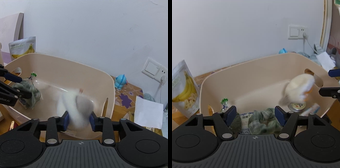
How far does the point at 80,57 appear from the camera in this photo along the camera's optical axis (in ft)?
1.681

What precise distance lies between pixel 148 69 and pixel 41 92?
1.662 ft

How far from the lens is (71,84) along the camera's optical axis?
32.5 centimetres

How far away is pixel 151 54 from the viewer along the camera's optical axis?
1.230ft

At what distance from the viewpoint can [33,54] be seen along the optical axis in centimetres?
29.3

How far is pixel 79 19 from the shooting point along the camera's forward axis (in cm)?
39.6

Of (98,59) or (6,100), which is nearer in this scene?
(6,100)

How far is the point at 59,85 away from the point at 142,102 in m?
0.282

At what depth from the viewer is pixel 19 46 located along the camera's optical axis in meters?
0.319

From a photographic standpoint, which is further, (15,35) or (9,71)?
(15,35)

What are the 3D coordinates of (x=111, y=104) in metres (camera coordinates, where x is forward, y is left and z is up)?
(0.193, -0.057, -0.041)

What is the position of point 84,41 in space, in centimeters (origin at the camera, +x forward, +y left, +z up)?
(45.7, -0.6, 21.6)

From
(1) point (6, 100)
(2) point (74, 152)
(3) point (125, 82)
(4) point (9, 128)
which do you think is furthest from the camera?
(3) point (125, 82)

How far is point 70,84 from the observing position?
1.068 ft

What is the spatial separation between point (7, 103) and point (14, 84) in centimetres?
9.1

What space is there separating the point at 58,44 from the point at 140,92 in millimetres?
522

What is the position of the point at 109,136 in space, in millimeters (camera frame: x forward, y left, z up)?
(61, -19, -38)

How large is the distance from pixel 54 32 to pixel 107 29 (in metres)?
0.290

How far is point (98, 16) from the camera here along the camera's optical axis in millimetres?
366

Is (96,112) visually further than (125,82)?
No

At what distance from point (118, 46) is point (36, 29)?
0.497 meters

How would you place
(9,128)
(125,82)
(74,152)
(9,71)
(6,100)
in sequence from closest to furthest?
(74,152) → (6,100) → (9,128) → (9,71) → (125,82)

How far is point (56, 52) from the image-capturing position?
54.1 cm
